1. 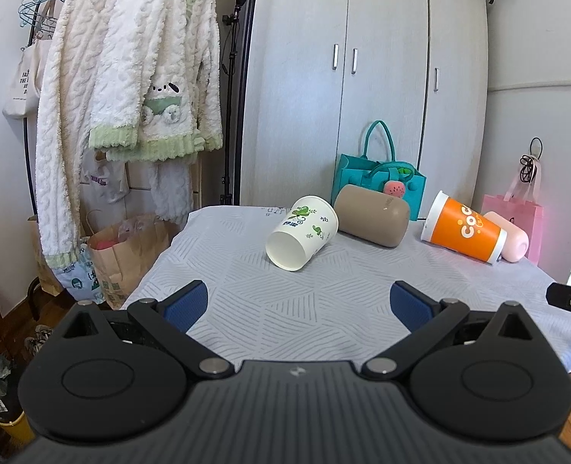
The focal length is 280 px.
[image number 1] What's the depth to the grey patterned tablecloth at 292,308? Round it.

26 cm

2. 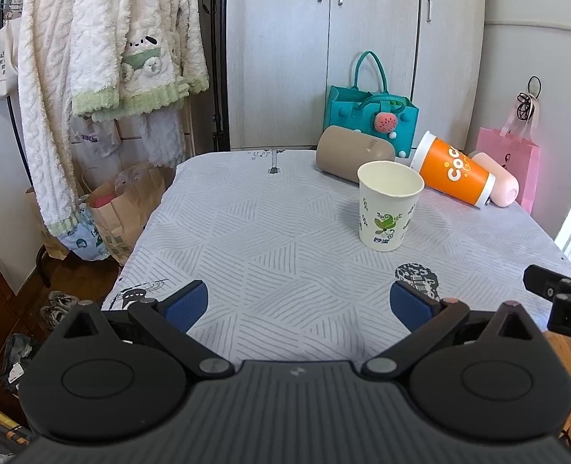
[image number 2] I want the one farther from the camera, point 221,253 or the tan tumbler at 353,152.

The tan tumbler at 353,152

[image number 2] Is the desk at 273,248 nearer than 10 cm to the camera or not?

No

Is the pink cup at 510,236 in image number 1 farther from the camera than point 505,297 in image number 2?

Yes

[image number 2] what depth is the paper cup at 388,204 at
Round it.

25 cm

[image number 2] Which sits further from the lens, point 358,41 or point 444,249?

Point 358,41

